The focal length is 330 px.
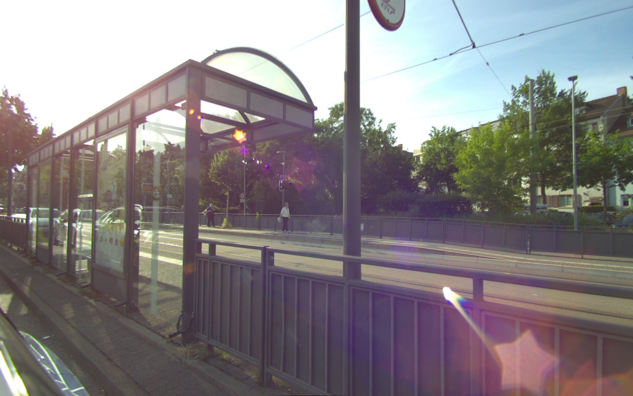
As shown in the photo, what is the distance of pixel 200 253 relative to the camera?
38.4 feet

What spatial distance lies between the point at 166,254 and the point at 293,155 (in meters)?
20.7

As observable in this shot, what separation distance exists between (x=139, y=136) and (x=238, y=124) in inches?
59.7

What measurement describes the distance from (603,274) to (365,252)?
656 cm

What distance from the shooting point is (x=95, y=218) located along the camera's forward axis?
468cm

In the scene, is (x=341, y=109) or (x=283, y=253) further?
(x=283, y=253)

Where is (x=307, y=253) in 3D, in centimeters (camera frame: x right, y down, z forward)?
(-16, 196, 1172)

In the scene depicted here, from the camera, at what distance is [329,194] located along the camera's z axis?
1338 inches

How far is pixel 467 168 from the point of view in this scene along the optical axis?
26.6 meters

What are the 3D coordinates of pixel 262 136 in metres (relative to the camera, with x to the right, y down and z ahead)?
(-0.76, -0.91, 5.13)

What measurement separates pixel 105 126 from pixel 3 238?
10.4m

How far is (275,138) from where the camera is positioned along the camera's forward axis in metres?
4.90

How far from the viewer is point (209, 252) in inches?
475

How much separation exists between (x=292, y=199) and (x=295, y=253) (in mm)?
21618

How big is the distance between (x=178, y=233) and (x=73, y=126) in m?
16.8

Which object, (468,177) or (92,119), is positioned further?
(468,177)

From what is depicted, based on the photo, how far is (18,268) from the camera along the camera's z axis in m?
7.13

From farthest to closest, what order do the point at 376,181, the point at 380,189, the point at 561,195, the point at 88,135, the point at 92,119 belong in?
the point at 561,195, the point at 376,181, the point at 380,189, the point at 92,119, the point at 88,135

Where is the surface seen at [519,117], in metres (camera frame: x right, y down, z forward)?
(21.93, -8.15, 34.66)

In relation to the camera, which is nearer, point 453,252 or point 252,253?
point 453,252

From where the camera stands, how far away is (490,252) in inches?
412

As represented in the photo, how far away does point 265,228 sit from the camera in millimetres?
20177

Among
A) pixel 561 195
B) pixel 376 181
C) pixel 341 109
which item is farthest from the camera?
pixel 561 195
